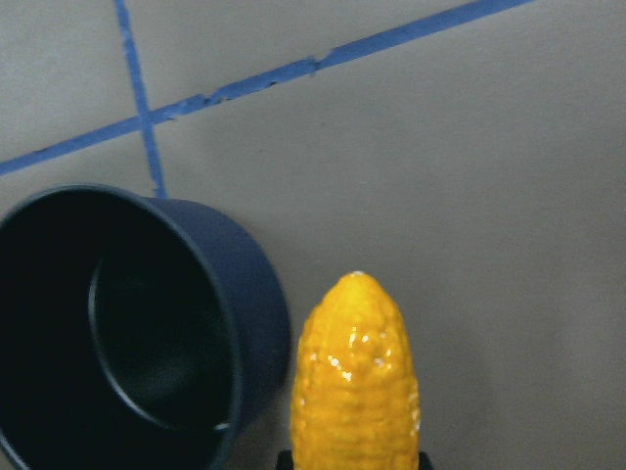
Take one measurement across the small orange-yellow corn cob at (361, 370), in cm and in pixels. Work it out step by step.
True size ≈ 3.4 cm
Edge pixels: (295, 370), (414, 370)
Size in pixels = 414 − 295 = 119 px
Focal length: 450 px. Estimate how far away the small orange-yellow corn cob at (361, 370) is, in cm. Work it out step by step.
Depth = focal length × true size ÷ size in pixels = 450 × 3.4 ÷ 119 = 12.9 cm
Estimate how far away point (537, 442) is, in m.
0.250
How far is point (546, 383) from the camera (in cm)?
24.7
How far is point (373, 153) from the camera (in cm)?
27.0
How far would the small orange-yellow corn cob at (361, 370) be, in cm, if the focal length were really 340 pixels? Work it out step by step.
Depth = focal length × true size ÷ size in pixels = 340 × 3.4 ÷ 119 = 9.7 cm
